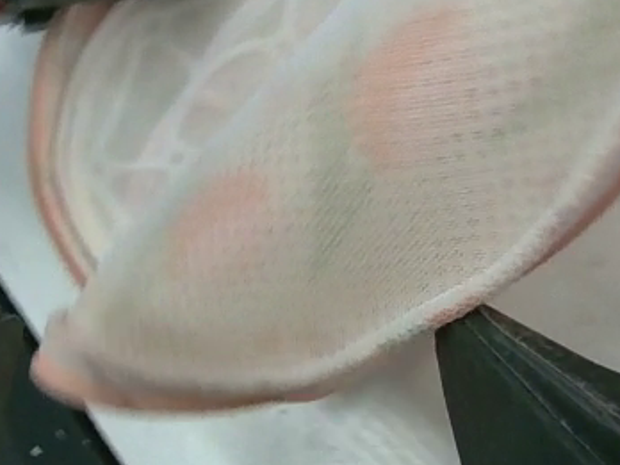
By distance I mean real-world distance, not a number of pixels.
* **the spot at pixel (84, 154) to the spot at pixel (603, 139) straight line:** 213 mm.
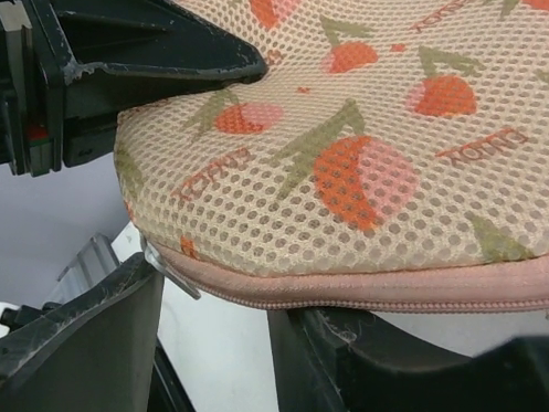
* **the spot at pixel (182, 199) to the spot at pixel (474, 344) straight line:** 242 mm.
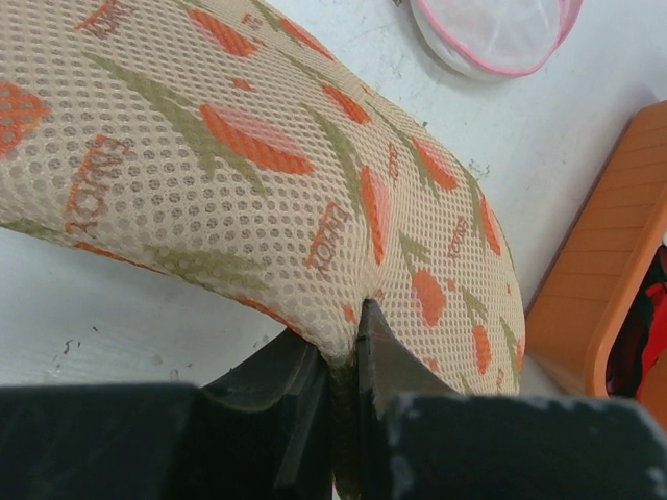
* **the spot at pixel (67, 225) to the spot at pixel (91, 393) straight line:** 73 mm.
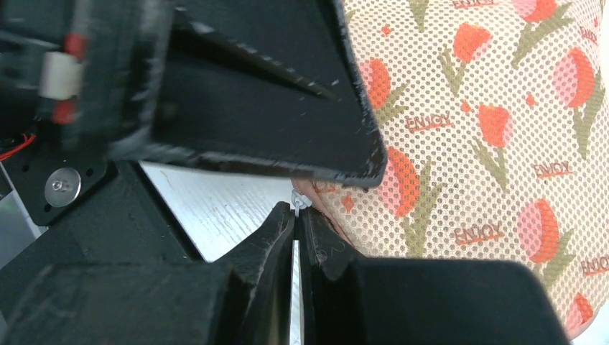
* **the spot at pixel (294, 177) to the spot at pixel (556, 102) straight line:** 144 mm.
